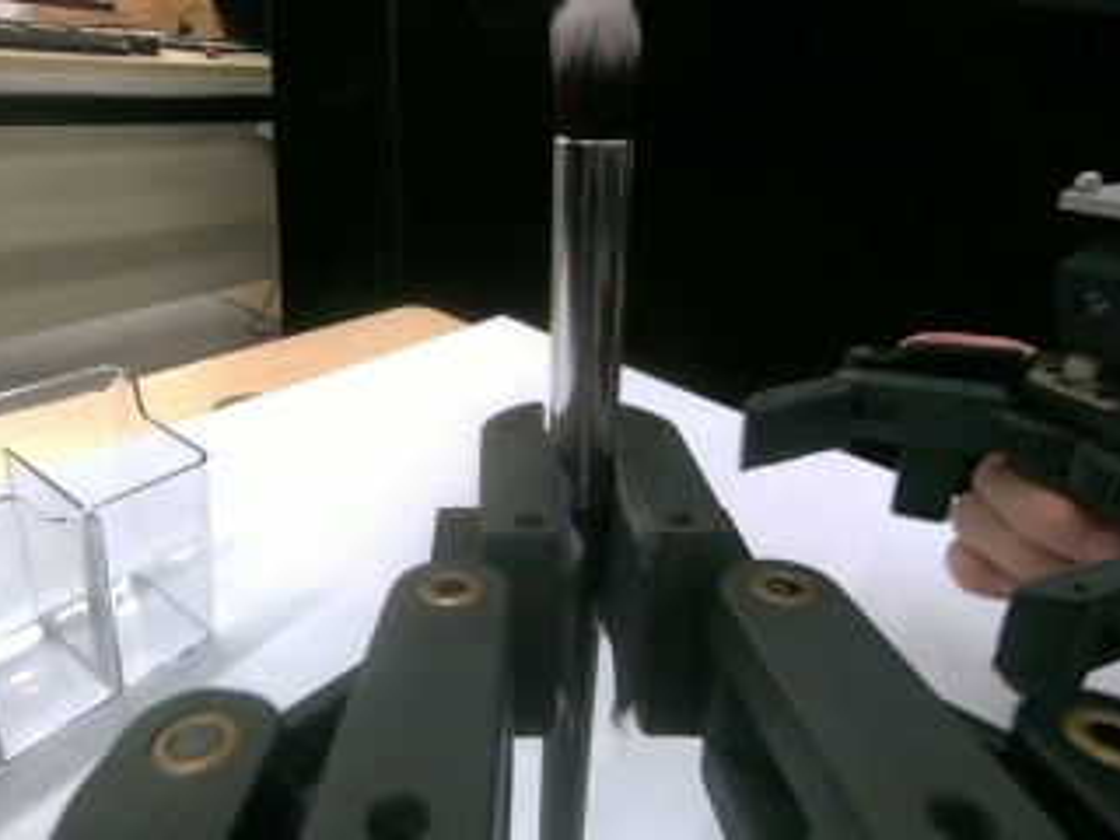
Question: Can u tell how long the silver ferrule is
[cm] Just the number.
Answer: 4.1

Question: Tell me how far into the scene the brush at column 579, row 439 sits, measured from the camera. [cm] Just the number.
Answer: 9.0

